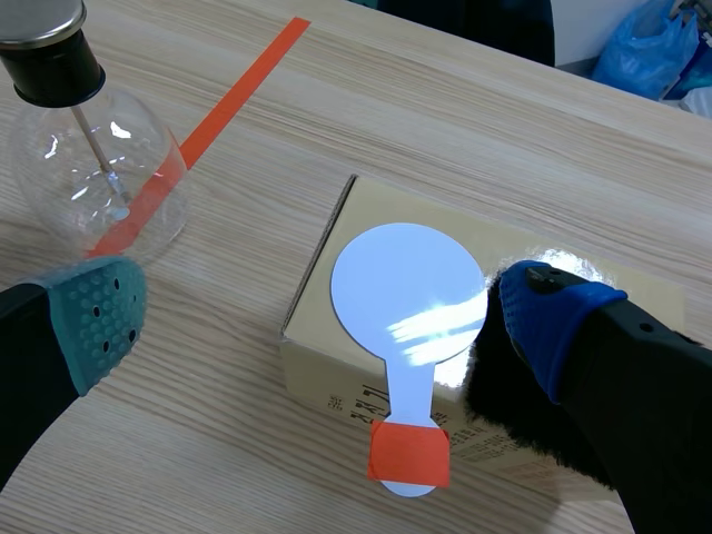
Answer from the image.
**Looking at this photo, what's the depth of pixel (x=396, y=259)? Round it.**
Roughly 20 centimetres

**Looking at this photo, what's the depth of the flask seen at (x=88, y=166)? Round it.**
Roughly 23 centimetres

**Looking at this photo, what's the depth of pixel (x=254, y=176)? Round it.**
Roughly 35 centimetres

**Looking at this photo, what's the depth of the fur seen at (x=500, y=391)? Round it.**
Roughly 17 centimetres

**Looking at this photo, what's the depth of the paddle seen at (x=405, y=289)? Round it.**
Roughly 19 centimetres

**Looking at this photo, what's the depth of pixel (x=253, y=467)? Round it.**
Roughly 24 centimetres

